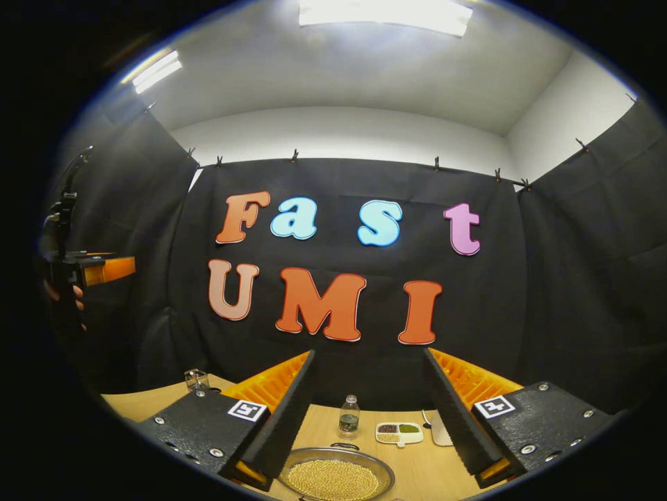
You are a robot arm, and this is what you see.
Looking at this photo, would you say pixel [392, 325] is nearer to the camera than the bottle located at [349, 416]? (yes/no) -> No
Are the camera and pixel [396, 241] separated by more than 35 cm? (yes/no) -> Yes
